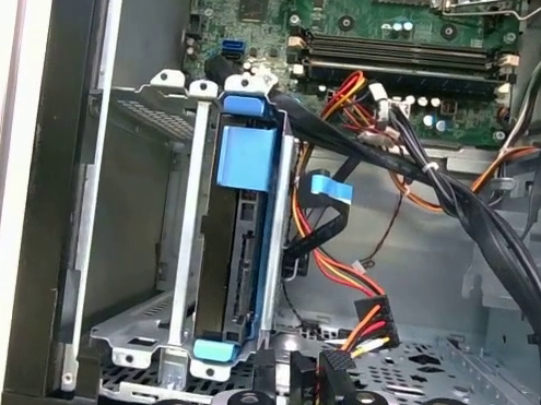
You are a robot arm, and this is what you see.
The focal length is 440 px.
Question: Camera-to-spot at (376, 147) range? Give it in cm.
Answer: 27.2 centimeters, roughly.

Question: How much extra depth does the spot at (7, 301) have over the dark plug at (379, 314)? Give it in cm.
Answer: By about 16.6 centimeters.

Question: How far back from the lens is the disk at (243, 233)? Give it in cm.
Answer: It's about 19.0 centimeters away.

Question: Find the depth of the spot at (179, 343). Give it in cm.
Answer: I'd say 18.8 centimeters.

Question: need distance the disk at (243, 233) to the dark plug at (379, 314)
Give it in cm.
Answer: I'd say 7.4 centimeters.

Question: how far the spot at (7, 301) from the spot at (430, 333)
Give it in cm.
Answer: The distance is about 34.6 centimeters.

